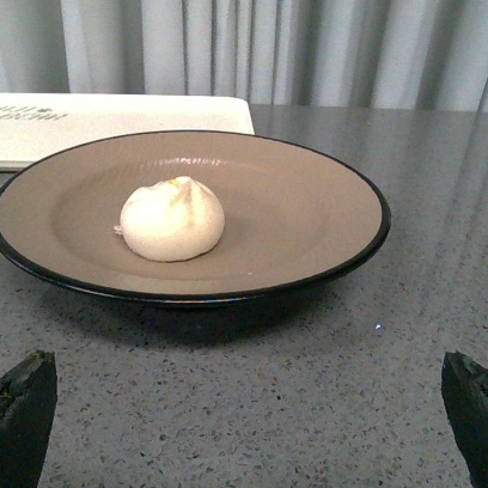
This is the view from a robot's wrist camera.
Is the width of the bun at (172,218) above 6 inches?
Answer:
nope
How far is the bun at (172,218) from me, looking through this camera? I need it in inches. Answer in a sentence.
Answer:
It's 9.7 inches away.
